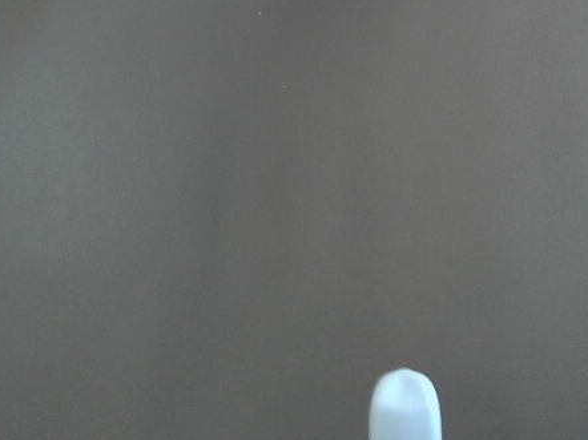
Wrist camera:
<question>For this image, is point (160, 299) less than 22 centimetres away from the camera?</question>
<answer>no</answer>
<question>What depth does the camera see point (128, 104) at, in centimeters? Tell me briefly.</question>
<answer>About 36.2 centimetres.</answer>
<question>distance from camera to point (426, 148), in centimeters? Tell me briefly.</question>
<answer>Point (426, 148) sits about 28.6 centimetres away.</answer>
